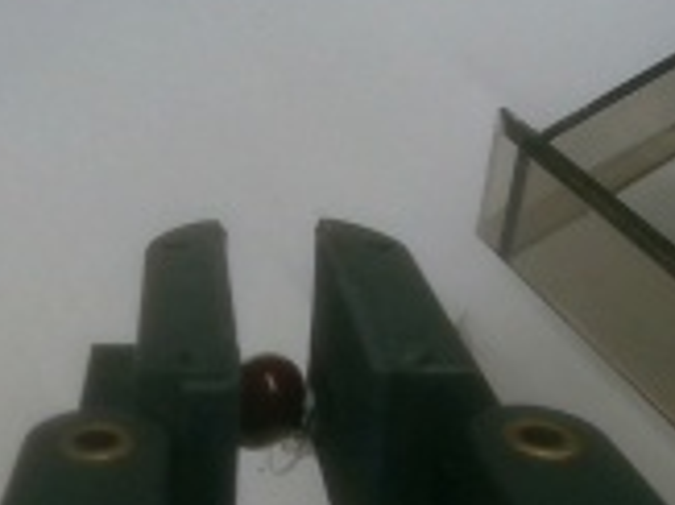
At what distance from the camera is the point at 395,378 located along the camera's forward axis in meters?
0.074

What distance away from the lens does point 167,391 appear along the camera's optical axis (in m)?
0.070

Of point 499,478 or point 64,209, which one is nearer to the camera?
point 499,478

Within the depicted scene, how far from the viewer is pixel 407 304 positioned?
0.277 ft

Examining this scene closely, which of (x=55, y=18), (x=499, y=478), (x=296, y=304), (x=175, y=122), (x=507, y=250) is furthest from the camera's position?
(x=55, y=18)

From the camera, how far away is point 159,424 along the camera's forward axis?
0.070 m

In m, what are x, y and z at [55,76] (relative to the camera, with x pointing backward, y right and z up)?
(-0.224, -0.073, 0.046)

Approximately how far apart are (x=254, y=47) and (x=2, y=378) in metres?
0.112

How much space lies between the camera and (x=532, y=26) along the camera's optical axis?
0.809ft

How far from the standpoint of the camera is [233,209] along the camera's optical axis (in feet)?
0.656

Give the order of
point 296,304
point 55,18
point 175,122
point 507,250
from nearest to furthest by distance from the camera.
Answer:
point 507,250 < point 296,304 < point 175,122 < point 55,18

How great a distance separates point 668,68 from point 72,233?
0.120 metres

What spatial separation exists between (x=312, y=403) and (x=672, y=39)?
0.615ft

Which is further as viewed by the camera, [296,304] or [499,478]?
[296,304]

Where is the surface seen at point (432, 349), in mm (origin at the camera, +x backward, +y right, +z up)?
(-77, 8, -8)

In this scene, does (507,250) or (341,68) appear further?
(341,68)

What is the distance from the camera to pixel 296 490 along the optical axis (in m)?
0.160

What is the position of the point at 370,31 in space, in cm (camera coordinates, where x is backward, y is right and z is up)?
(-24.2, 0.8, 5.9)

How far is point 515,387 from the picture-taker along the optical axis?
0.177 m

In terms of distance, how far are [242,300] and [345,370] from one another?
10.3 cm

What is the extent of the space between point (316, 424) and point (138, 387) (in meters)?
0.029

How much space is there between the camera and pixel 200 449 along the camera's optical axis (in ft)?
0.234

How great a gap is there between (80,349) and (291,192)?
0.060m
